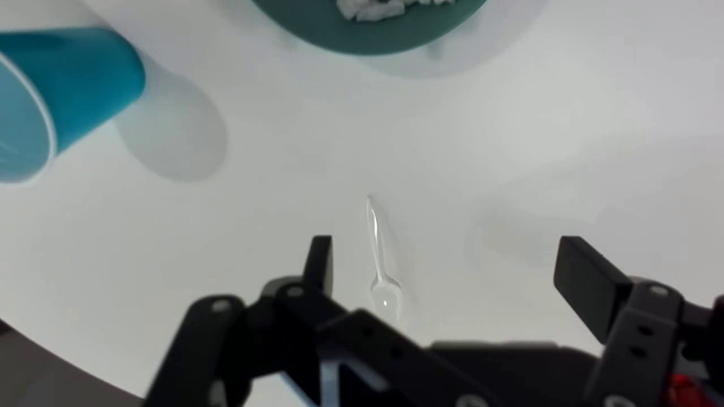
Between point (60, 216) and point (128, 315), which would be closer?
point (60, 216)

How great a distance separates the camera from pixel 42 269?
48.2 cm

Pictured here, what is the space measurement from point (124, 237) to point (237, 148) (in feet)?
0.59

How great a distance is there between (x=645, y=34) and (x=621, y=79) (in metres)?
0.03

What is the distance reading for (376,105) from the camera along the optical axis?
0.33 m

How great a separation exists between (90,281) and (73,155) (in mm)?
166

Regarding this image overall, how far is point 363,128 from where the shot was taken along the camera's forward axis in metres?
0.34

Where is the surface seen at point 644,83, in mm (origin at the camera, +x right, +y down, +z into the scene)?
(196, -85, 291)

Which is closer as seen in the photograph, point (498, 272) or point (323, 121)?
point (323, 121)

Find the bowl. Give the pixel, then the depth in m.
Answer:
[370,40], 0.263 m

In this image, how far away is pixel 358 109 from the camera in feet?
1.08

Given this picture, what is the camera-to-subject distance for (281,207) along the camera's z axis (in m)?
0.39

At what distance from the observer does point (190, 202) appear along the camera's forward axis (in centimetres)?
40.0

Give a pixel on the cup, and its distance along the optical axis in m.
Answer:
(85, 85), 0.264 m

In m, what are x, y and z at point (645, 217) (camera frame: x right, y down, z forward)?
(0.229, 0.010, 0.339)

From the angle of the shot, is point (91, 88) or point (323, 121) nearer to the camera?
point (91, 88)

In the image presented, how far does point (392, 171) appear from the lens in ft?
1.16

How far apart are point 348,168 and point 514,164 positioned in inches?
5.38

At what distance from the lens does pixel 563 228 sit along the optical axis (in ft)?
1.17
